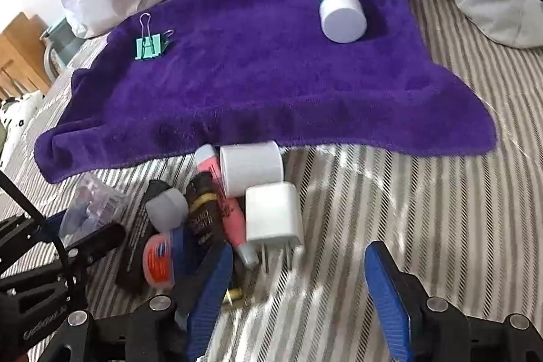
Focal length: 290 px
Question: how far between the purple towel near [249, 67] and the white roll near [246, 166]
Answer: They're about 11.6 centimetres apart.

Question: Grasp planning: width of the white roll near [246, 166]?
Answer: Something like 2.3 centimetres.

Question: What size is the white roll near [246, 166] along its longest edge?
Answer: I'd say 3.3 centimetres.

